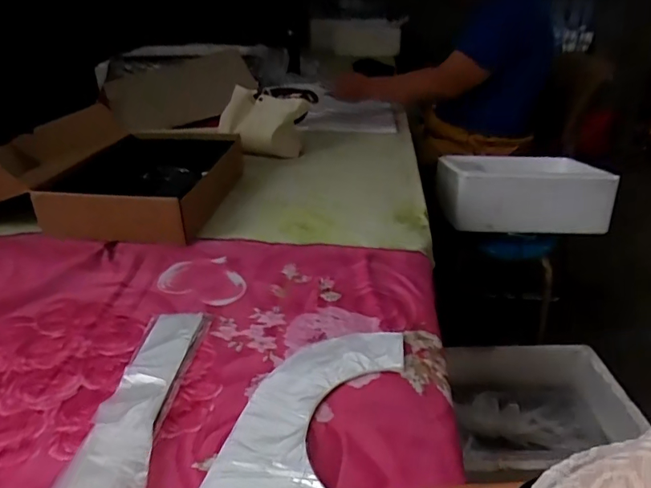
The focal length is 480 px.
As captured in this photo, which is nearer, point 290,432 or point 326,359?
point 290,432

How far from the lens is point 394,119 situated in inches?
56.31

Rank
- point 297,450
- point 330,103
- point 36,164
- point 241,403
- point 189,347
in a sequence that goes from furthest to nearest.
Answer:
point 330,103
point 36,164
point 189,347
point 241,403
point 297,450

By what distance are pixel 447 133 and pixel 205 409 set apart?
1341 mm

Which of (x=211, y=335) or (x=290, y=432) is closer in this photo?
(x=290, y=432)

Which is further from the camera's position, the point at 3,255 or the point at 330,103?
the point at 330,103

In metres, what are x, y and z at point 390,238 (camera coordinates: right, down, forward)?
(0.112, -0.009, 0.831)

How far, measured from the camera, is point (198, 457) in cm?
44.5

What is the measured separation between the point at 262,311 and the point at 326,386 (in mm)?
157

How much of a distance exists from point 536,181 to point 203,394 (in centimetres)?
93.3

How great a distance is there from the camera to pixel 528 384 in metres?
1.134

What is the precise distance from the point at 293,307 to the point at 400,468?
0.260 meters

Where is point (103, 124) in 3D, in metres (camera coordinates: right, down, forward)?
(-0.477, -0.257, 1.033)

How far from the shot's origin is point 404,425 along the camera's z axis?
0.471 meters

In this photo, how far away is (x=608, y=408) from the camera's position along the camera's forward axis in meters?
1.104

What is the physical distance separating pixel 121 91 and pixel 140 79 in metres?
0.090

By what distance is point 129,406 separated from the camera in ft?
1.544

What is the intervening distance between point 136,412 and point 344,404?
0.673 ft

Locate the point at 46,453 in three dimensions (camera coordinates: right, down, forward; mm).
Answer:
(-259, 194, 447)

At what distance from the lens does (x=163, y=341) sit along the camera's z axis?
566mm

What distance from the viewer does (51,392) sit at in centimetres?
51.1

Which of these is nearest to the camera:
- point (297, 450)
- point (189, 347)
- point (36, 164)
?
point (297, 450)

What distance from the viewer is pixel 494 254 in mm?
1252
